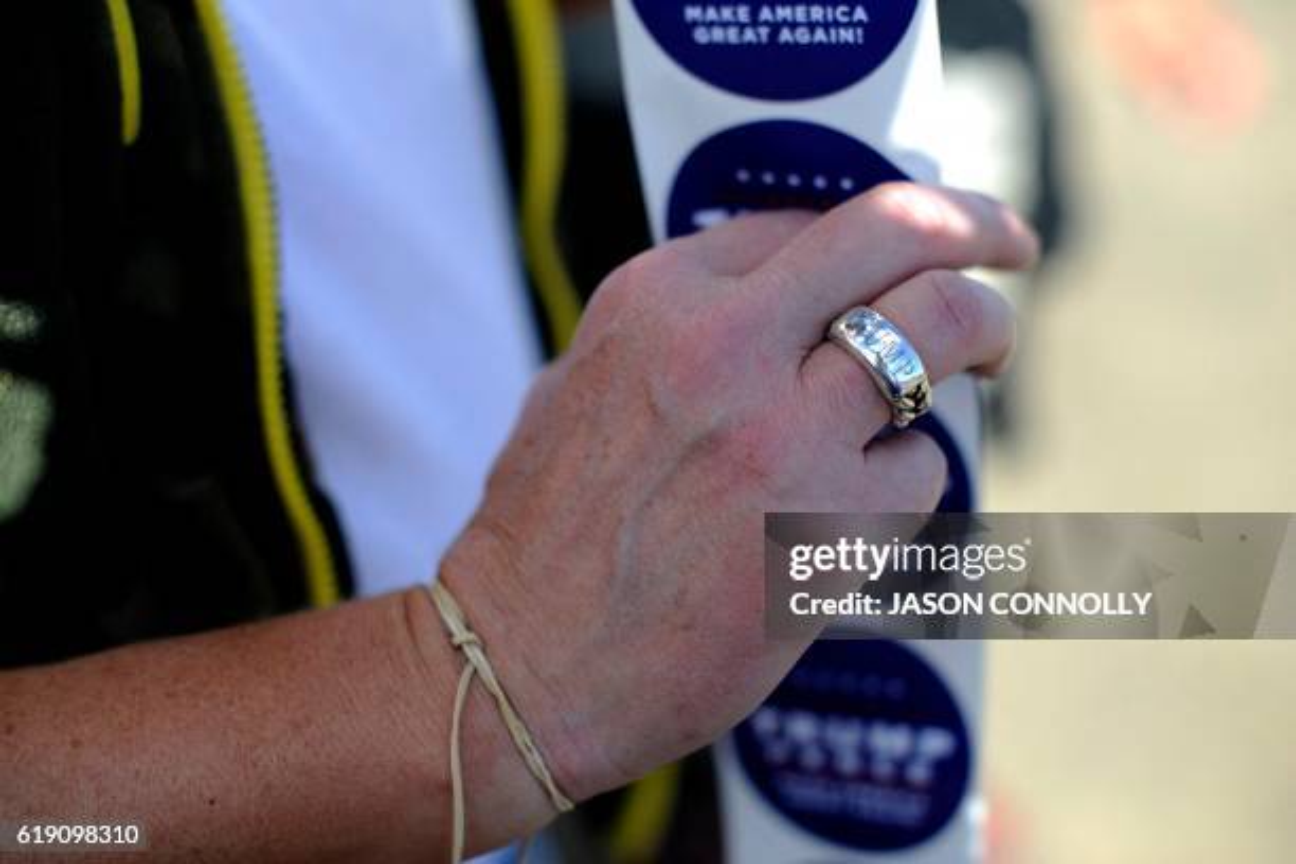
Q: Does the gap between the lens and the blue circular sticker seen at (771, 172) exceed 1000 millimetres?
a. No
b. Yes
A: a
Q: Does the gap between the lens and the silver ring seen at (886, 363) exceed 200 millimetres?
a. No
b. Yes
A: b
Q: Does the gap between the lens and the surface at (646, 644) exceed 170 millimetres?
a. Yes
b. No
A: a
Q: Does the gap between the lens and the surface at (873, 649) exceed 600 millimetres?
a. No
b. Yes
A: a
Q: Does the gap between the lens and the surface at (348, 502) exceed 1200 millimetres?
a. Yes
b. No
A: b
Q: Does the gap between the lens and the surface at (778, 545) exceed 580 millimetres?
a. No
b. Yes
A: a
